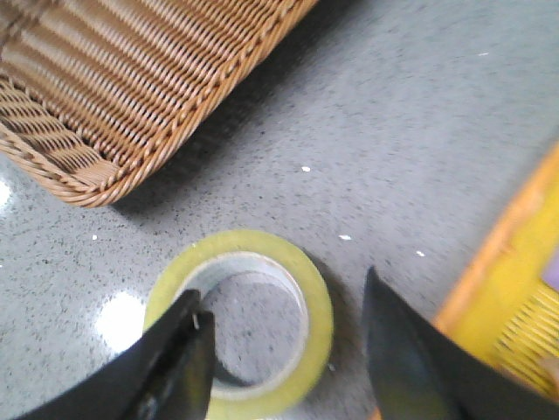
The camera is separated from point x=544, y=368 by 253 millimeters.
The tape seen at x=240, y=319 is at a depth of 296 millimeters.
Looking through the camera, point x=181, y=259 is about 264 millimeters away.
Taking depth into account, the tape seen at x=240, y=319 and point x=475, y=118 are 234 millimeters apart.
